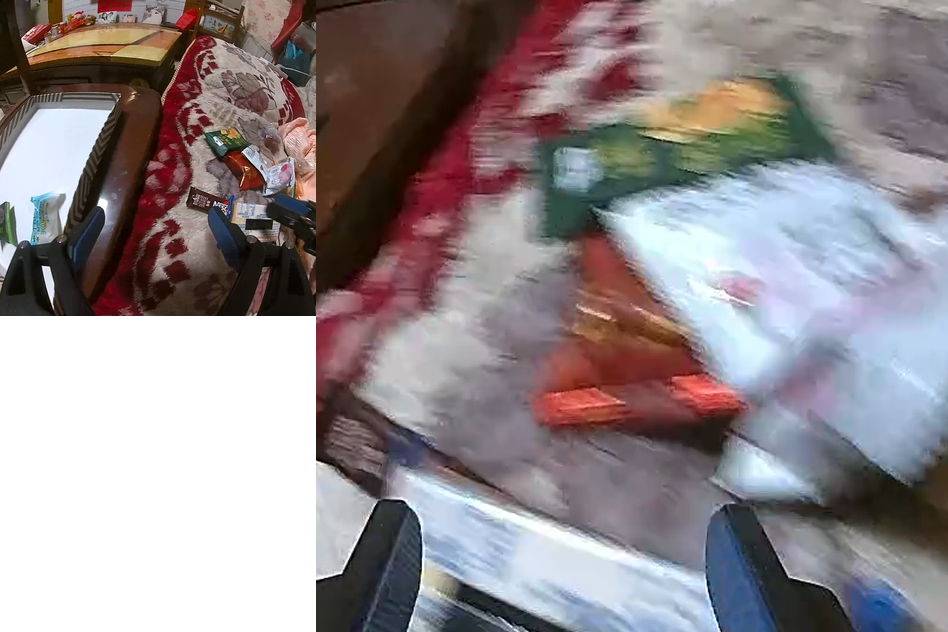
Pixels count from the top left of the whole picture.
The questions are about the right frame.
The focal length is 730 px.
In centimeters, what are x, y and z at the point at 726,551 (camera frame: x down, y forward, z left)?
(3.6, 10.7, -1.5)

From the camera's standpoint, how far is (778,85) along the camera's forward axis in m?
0.23

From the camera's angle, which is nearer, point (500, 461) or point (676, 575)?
point (676, 575)

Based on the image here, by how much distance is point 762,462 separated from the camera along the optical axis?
0.486 ft

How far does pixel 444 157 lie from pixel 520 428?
0.16 meters

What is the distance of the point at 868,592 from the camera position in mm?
137

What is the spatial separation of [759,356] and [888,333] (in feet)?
0.16

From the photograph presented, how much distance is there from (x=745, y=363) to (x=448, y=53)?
0.23 meters

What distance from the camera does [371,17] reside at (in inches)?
14.30

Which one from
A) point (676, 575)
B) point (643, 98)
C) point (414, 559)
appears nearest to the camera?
point (414, 559)

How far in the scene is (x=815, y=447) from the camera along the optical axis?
0.14m

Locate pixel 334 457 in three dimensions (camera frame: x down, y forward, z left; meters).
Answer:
(0.042, 0.202, 0.089)

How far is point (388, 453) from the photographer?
0.19 m

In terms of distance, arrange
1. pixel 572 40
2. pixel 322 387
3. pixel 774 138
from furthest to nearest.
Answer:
pixel 572 40
pixel 322 387
pixel 774 138

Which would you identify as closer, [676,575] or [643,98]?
[676,575]

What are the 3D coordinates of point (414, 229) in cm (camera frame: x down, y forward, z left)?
(-3.5, 27.7, 8.5)

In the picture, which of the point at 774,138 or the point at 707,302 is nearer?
the point at 707,302

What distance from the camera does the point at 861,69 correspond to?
0.792 ft

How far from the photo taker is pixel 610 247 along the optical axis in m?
0.20

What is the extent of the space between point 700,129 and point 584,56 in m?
0.10

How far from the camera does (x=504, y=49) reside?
1.121ft

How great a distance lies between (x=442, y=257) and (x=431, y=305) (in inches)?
0.86

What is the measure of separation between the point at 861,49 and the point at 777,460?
17.2 cm
